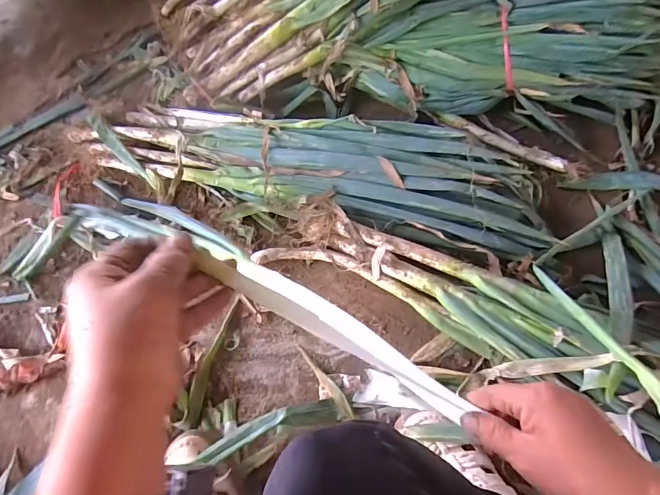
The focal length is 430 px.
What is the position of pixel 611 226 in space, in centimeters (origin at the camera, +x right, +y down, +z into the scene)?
(54.0, -4.0, 82.6)

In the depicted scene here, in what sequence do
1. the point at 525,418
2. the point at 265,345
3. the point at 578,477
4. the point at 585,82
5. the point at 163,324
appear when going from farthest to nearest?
the point at 585,82 → the point at 265,345 → the point at 525,418 → the point at 578,477 → the point at 163,324

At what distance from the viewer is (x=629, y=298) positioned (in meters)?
0.674

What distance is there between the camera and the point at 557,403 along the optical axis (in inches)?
11.33

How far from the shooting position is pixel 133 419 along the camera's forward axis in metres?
0.200

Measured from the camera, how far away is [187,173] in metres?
0.898

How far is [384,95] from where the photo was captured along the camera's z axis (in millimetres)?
999

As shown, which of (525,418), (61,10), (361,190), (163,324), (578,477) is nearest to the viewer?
(163,324)

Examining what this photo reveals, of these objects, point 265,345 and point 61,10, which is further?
point 61,10

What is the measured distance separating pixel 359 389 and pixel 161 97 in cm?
79.3

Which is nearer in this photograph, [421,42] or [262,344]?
[262,344]

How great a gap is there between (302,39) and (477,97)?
0.402 m

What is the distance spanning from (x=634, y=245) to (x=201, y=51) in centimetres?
101.0

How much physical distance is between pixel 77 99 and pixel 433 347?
1063 mm

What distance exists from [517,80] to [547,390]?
0.824 m

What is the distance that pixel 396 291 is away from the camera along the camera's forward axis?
762 mm

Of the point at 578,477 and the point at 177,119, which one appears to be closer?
the point at 578,477

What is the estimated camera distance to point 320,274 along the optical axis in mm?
813

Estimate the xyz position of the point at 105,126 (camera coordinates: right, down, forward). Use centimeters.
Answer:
(-50.1, -27.1, 96.3)

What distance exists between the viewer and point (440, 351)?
2.385ft

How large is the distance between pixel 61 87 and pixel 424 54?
927mm

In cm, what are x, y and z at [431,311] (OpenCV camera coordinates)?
(17.1, 10.8, 73.0)

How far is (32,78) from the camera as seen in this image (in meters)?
1.147
